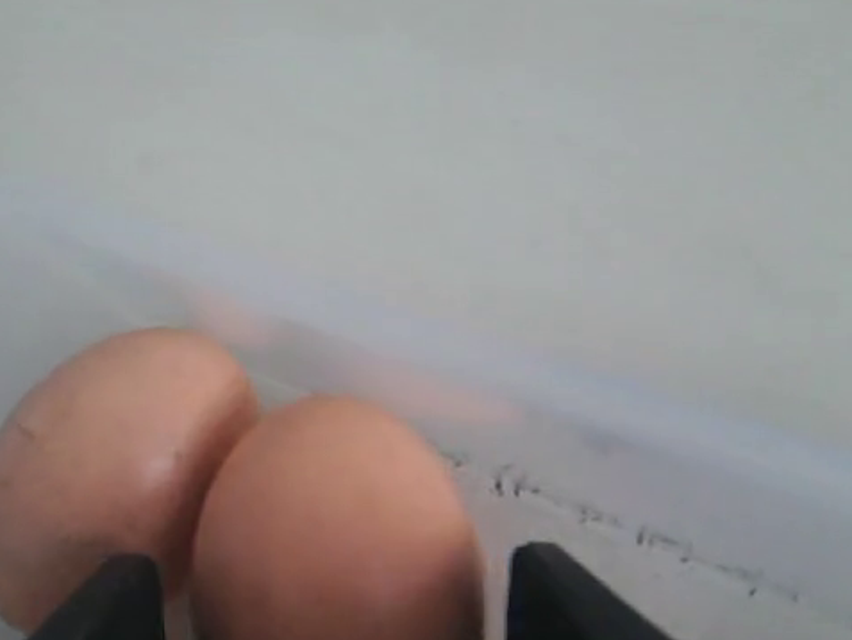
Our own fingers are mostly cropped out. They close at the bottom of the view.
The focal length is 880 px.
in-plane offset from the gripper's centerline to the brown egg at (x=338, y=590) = right by 0.000 m and up by 0.008 m
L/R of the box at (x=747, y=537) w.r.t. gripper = right
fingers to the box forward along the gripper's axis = 0.021 m
